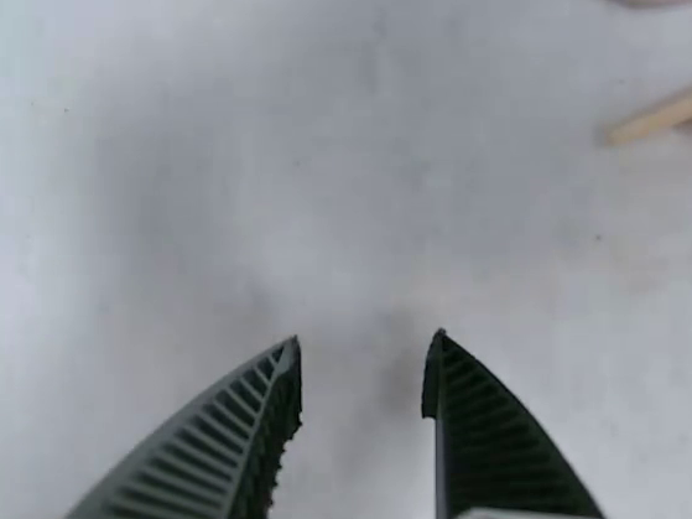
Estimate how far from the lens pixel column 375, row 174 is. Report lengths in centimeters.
It's roughly 18 centimeters from the lens.
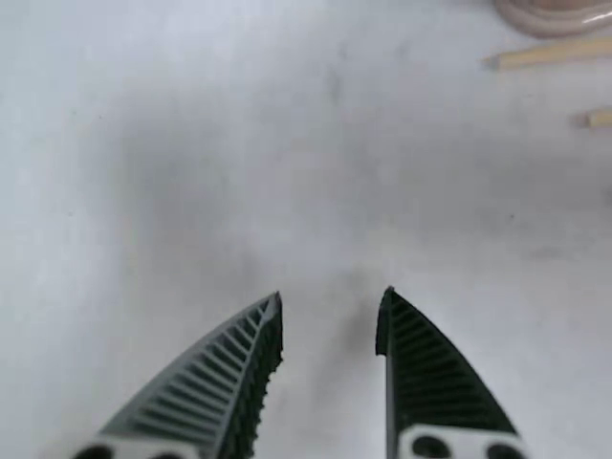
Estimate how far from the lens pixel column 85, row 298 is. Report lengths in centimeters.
It's roughly 21 centimeters from the lens.
